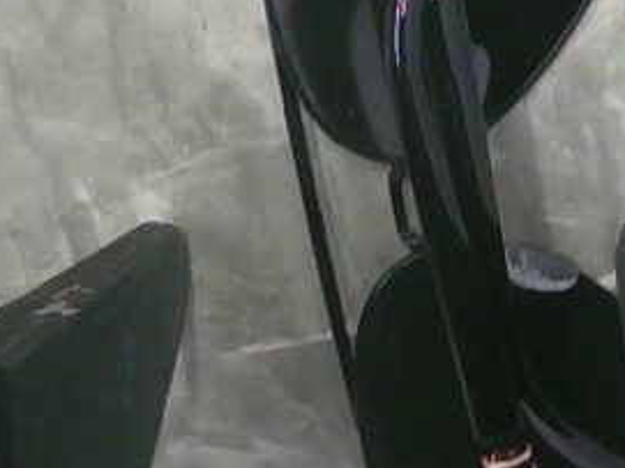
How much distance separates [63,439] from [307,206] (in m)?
0.059

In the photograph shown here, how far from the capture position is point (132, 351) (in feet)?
0.419

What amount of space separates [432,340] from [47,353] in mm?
70

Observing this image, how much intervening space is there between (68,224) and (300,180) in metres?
0.036

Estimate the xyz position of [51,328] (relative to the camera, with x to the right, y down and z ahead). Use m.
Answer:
(-0.026, 0.009, 0.107)

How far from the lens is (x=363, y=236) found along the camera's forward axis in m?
0.156

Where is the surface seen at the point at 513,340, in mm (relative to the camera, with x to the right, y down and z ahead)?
(29, 15, 142)

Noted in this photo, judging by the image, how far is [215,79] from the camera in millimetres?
151

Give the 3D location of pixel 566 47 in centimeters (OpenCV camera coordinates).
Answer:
(3.8, -2.8, 14.5)

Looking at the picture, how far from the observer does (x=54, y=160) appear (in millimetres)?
156

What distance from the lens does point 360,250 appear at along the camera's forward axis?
15.7 centimetres

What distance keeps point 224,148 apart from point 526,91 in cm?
4.6

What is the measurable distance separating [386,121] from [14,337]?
6.3 cm

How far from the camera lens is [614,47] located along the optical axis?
144 millimetres

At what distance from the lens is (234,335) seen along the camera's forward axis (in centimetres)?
16.2

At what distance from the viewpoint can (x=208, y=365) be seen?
0.539 ft

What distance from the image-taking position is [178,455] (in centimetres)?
16.9
